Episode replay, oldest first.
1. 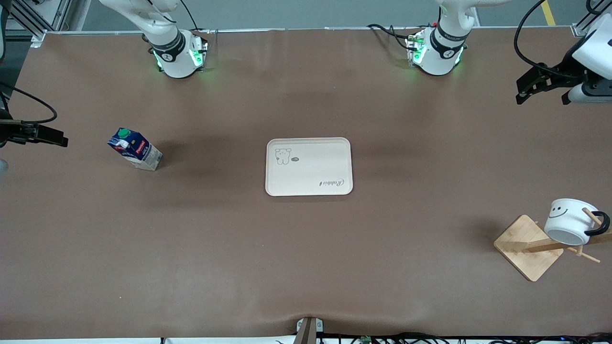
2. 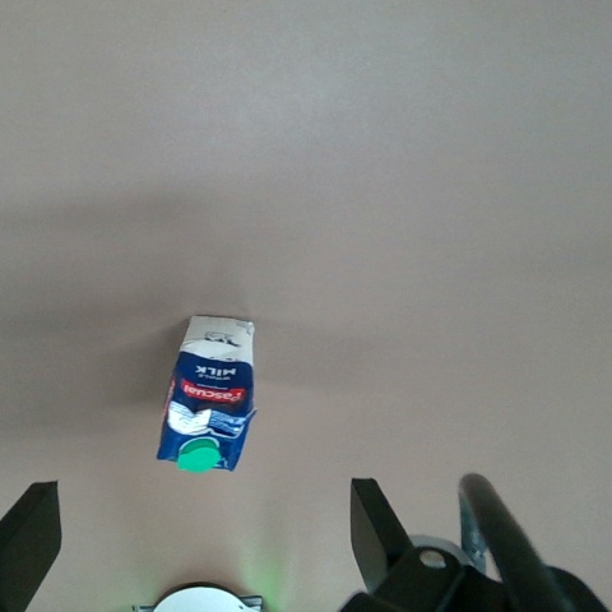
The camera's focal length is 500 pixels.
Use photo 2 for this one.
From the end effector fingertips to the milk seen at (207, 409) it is 227 millimetres.
